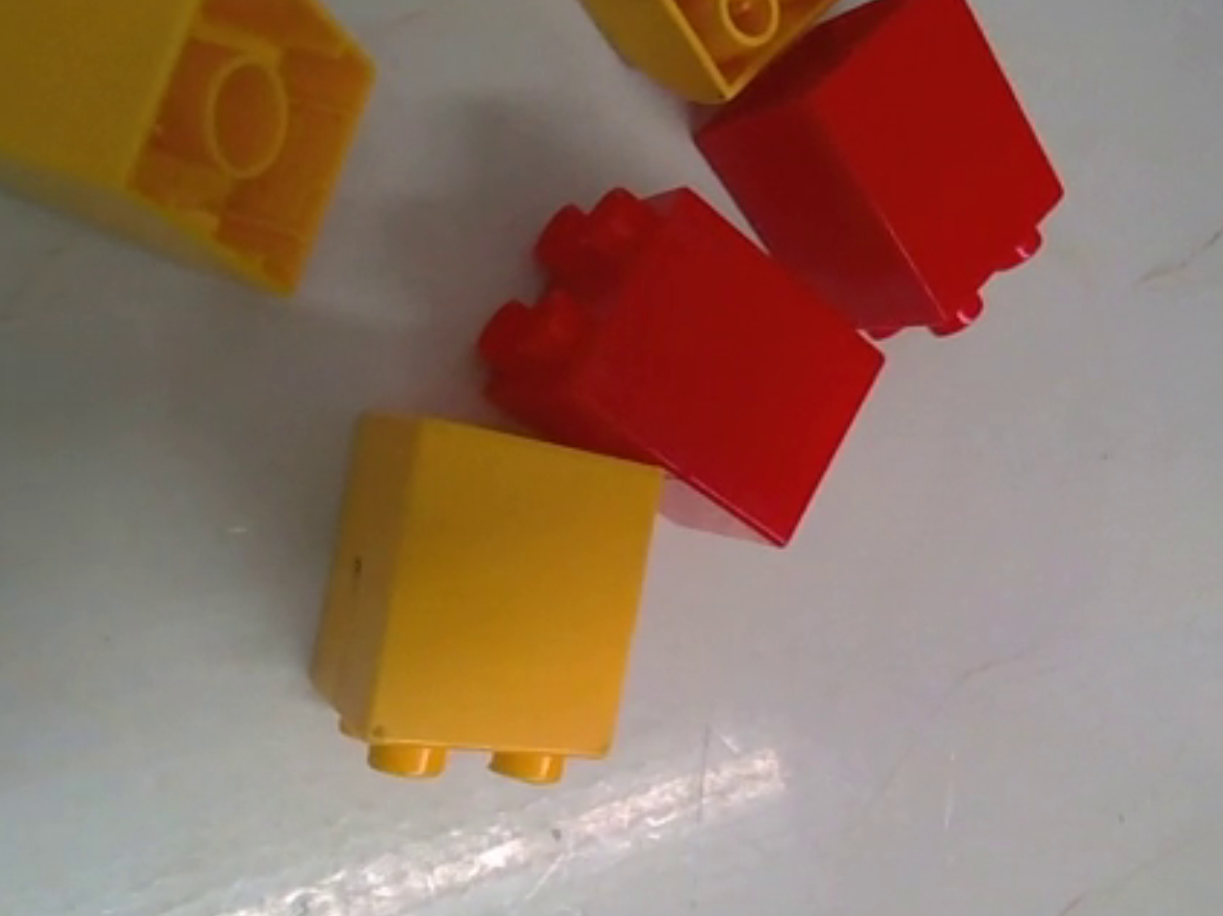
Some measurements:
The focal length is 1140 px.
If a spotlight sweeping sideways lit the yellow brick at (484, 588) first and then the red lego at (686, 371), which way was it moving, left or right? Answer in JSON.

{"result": "right"}

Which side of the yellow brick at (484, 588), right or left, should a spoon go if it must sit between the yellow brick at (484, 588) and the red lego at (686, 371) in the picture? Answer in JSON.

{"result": "right"}

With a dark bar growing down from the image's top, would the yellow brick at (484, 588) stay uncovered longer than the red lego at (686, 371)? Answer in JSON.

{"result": "yes"}

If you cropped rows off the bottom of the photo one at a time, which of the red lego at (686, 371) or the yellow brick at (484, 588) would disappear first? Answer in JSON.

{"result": "the yellow brick"}

